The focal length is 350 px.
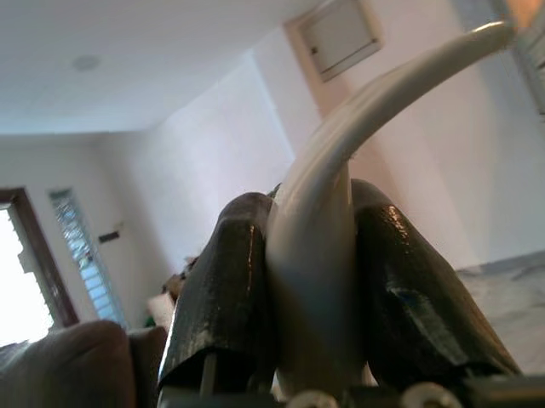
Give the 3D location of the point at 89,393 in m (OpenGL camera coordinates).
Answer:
(-0.411, -0.435, -0.772)

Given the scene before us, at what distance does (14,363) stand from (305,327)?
1174 millimetres

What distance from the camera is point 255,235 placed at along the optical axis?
68 mm

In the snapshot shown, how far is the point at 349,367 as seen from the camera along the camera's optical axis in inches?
2.72

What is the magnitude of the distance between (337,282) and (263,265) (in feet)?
0.047

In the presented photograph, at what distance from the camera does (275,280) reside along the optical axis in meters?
0.065

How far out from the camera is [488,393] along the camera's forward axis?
0.072 meters

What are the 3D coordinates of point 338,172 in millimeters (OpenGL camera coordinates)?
(13, 5, -67)

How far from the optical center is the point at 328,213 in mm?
63

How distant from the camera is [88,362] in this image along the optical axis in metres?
0.792

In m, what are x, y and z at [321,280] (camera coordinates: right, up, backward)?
(0.009, -0.015, -0.064)

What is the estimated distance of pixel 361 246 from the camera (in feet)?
0.215

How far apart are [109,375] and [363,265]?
913 millimetres

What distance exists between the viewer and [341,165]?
6.8 centimetres

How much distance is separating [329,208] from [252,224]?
0.017 meters

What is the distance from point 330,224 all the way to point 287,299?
0.017m

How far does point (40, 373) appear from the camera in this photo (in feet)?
2.702
